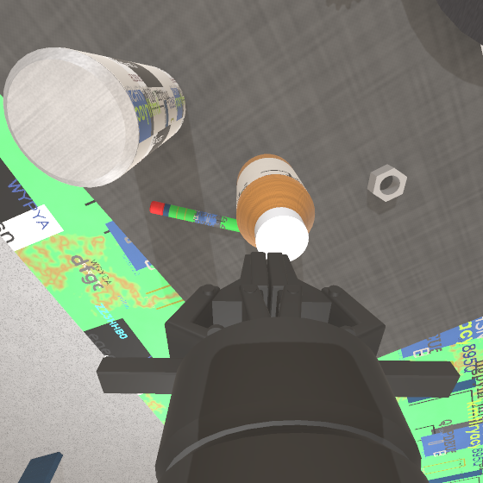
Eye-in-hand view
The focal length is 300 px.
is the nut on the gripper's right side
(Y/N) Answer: Y
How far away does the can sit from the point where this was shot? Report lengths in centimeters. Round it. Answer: about 12 cm
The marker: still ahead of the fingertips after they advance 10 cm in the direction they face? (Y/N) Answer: Y
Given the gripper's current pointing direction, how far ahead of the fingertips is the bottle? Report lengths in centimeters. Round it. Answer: about 5 cm
